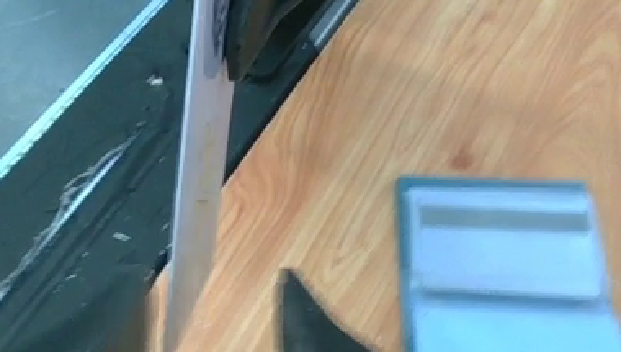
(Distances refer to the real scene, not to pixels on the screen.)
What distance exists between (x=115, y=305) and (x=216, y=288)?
0.256 m

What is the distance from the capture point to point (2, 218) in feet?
1.280

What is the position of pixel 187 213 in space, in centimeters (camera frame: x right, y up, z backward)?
(-2.7, -0.8, -14.8)

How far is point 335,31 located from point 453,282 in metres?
0.210

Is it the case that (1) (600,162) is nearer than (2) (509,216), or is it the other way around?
(2) (509,216)

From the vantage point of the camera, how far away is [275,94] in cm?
45.8

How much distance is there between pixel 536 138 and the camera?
0.436m

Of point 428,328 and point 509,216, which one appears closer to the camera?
point 428,328

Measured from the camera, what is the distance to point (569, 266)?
0.367 m

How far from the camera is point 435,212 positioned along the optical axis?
15.13 inches

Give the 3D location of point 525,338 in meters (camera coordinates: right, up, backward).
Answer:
(0.100, -0.077, -0.342)

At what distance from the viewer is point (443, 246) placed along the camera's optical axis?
0.373m

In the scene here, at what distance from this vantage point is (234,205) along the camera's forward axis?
1.324 ft

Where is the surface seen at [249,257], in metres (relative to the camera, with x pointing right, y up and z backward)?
(-0.034, -0.045, -0.382)

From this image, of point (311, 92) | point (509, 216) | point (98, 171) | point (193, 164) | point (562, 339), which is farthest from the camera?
point (311, 92)

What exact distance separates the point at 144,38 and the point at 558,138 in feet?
0.906

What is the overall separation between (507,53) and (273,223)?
0.665ft

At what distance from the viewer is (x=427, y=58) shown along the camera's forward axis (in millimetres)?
479

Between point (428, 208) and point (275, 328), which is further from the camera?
point (428, 208)

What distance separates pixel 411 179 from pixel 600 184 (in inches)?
4.21

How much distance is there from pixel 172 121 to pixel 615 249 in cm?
26.3

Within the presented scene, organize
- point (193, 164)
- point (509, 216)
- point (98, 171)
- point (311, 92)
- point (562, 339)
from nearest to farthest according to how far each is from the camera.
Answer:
point (193, 164) → point (562, 339) → point (509, 216) → point (98, 171) → point (311, 92)

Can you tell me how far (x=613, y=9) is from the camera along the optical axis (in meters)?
0.509
